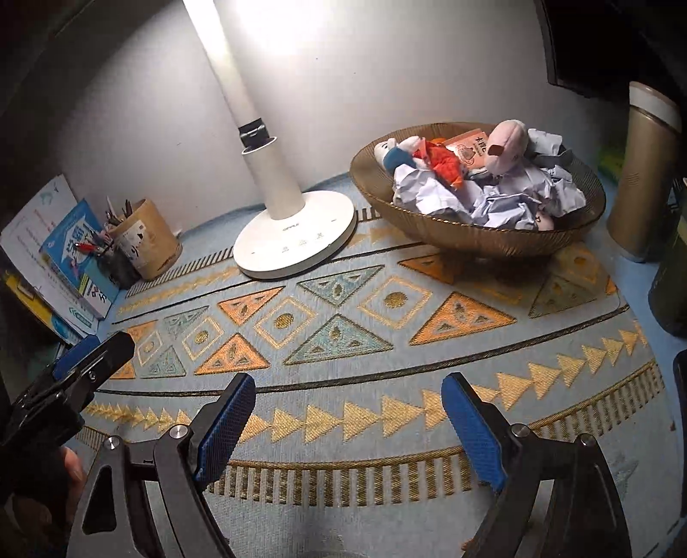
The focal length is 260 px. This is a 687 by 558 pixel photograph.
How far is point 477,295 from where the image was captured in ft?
0.653

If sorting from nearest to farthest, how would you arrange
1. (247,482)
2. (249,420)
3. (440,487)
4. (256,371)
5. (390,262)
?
(440,487) → (247,482) → (249,420) → (256,371) → (390,262)

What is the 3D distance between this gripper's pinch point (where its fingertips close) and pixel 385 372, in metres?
0.059

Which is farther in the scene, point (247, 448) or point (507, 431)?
point (247, 448)

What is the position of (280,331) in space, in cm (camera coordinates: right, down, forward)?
(-5.8, 2.6, 22.8)

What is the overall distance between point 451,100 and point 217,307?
0.409 metres

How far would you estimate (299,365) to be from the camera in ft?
0.659

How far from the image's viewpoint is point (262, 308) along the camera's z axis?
25.2cm

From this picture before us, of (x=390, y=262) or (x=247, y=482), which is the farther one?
(x=390, y=262)

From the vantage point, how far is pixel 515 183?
0.179 meters

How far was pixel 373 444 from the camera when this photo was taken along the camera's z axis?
0.149 metres

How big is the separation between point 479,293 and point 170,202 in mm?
481

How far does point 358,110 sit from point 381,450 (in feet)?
1.238

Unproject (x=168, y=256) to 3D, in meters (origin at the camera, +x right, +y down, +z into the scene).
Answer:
(-0.301, -0.078, 0.369)

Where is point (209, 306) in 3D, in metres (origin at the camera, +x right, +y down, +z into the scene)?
(-0.158, 0.005, 0.278)

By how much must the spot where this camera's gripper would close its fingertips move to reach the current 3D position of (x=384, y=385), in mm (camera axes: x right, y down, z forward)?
(25, 21, 45)

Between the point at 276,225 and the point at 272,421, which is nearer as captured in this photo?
the point at 272,421

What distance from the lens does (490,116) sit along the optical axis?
0.901 ft

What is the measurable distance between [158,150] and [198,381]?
36.3cm

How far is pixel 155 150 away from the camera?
11.28 inches

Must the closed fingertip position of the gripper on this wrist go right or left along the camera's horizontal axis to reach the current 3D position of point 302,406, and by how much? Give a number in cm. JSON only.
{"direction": "left", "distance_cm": 3.2}

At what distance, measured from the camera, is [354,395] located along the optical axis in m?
0.174

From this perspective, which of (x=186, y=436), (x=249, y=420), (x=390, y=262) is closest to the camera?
(x=186, y=436)

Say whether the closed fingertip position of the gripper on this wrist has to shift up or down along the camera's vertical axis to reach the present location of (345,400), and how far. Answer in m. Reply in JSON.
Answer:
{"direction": "down", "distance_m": 0.031}

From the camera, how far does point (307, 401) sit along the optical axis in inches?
7.09

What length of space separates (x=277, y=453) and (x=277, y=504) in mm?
38

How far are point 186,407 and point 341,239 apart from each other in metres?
0.230
